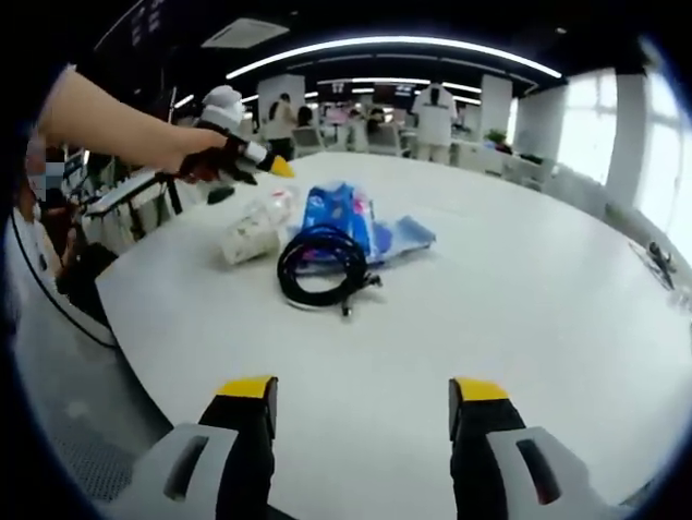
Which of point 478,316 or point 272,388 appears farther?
point 478,316

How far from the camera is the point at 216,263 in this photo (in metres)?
0.33

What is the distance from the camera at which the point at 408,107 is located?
2639 millimetres

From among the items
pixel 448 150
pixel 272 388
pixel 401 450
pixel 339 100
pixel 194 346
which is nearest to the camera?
pixel 272 388

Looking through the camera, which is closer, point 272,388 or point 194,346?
point 272,388

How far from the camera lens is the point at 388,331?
8.84 inches

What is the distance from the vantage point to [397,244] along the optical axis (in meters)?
0.34

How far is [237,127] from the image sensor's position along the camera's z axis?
271 millimetres

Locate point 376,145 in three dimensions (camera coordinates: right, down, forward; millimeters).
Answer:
(349, -1375, 2505)

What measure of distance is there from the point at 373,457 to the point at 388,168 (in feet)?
2.79

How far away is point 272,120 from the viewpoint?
106.72 inches

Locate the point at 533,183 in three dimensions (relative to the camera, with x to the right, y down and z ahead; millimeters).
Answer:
(2339, -1007, 2079)

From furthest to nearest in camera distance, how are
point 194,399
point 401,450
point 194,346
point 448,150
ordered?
point 448,150 > point 194,346 > point 194,399 > point 401,450

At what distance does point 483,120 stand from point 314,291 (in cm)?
598.4

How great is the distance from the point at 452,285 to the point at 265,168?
31.7 centimetres

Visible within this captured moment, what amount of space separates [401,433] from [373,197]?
0.49m

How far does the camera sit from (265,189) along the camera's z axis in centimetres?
63.1

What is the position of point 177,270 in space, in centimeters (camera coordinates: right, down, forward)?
(-29.1, 1.5, 31.8)

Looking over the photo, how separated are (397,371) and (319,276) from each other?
157 mm

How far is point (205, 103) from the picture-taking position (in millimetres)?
237

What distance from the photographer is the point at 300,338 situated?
220mm

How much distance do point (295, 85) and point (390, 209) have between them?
548.5 cm

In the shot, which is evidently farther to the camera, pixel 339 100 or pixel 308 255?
pixel 339 100
